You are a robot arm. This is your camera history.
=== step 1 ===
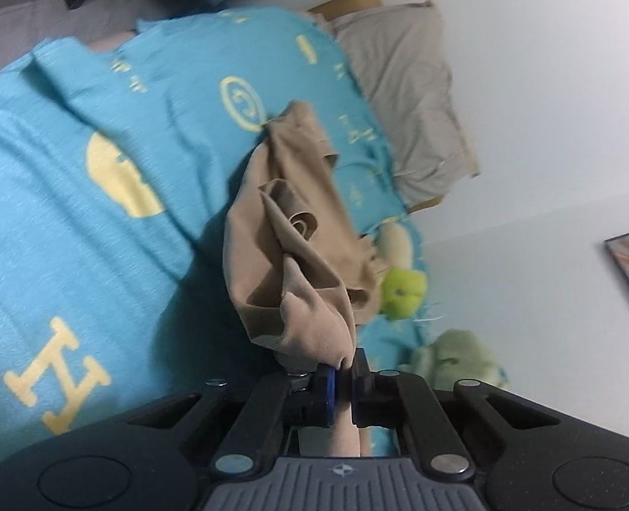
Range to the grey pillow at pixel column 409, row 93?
About 40.5 in.

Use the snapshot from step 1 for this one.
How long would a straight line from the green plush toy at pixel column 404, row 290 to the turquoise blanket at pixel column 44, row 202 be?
About 25.0 in.

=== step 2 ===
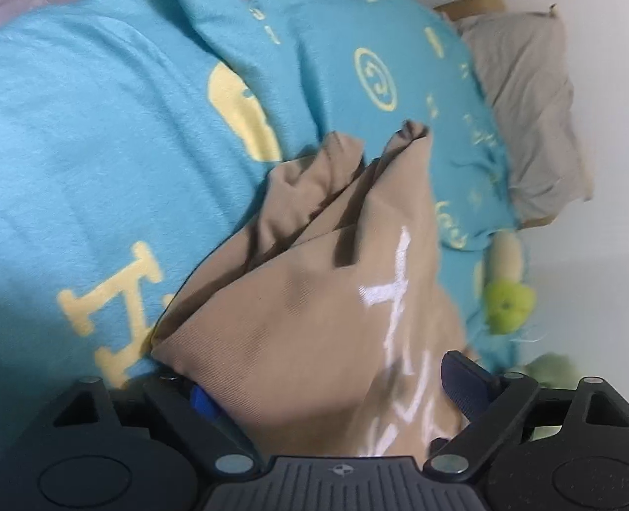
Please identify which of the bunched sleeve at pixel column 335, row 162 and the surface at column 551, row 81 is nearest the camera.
The bunched sleeve at pixel column 335, row 162.

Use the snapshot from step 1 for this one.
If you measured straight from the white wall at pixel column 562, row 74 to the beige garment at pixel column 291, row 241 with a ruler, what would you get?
About 57.1 in.

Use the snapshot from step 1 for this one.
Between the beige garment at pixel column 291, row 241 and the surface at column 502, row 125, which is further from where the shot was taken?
The surface at column 502, row 125.

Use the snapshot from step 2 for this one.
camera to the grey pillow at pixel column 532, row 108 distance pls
About 34.7 in.

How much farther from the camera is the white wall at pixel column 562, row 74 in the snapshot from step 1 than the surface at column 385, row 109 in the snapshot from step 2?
27.8 in.

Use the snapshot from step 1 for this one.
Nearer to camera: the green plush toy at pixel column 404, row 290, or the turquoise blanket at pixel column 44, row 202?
The turquoise blanket.

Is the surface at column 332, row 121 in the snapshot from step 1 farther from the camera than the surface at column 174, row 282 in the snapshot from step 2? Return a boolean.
True

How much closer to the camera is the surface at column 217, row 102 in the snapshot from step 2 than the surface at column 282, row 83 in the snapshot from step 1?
13.0 in.

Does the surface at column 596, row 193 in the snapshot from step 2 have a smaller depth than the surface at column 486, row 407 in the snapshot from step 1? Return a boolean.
False

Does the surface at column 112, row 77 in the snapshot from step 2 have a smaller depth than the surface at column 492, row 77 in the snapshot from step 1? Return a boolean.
True

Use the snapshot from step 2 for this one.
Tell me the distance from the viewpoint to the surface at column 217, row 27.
About 6.9 in.

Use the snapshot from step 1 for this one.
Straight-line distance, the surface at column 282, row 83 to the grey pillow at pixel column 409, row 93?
About 26.2 in.

